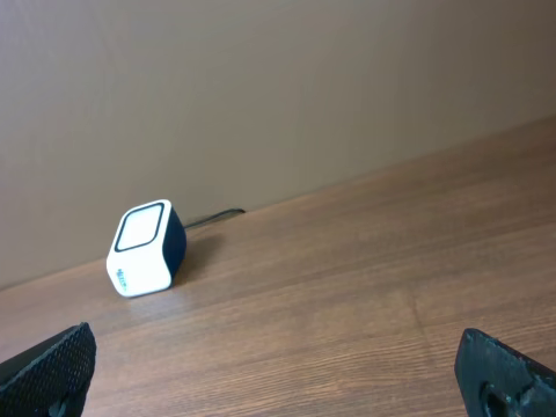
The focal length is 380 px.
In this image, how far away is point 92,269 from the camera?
2.172 feet

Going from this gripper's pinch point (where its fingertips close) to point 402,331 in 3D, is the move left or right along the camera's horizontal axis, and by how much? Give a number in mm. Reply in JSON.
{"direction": "right", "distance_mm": 105}

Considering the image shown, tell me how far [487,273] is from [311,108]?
34.0 centimetres

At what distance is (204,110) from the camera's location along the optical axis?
22.41 inches

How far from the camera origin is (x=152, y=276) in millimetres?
496

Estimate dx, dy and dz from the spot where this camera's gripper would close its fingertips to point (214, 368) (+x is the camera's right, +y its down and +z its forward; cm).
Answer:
(-5.9, 11.6, 25.7)

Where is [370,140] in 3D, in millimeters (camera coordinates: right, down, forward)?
(144, -106, 588)

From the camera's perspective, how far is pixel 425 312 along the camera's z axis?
1.063ft

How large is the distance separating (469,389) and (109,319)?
19.66 inches

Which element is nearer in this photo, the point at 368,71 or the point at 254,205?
the point at 368,71

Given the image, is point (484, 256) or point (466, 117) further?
point (466, 117)

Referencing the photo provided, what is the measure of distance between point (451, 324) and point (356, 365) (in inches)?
3.28

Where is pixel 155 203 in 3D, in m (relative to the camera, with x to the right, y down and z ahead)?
(-0.183, -0.008, 0.563)

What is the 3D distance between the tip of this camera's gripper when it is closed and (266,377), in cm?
25.4

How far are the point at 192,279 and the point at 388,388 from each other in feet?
1.003

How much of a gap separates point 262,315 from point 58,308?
36.9 centimetres

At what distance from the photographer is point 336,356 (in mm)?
316

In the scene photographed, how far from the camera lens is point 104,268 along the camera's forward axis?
64.7cm

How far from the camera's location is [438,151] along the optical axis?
23.17 inches

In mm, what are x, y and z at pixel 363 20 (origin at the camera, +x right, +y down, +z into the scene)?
(116, -257, 510)

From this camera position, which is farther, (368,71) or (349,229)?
(368,71)

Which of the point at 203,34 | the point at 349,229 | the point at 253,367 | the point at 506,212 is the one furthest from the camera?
the point at 203,34

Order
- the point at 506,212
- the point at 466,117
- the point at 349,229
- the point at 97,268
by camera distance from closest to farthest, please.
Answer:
the point at 506,212, the point at 349,229, the point at 466,117, the point at 97,268

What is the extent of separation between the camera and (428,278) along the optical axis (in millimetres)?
358

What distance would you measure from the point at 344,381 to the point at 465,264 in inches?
6.40

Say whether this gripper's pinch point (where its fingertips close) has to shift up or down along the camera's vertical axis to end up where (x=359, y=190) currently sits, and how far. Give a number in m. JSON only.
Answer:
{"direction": "up", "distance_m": 0.061}

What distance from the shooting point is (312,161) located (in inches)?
23.83
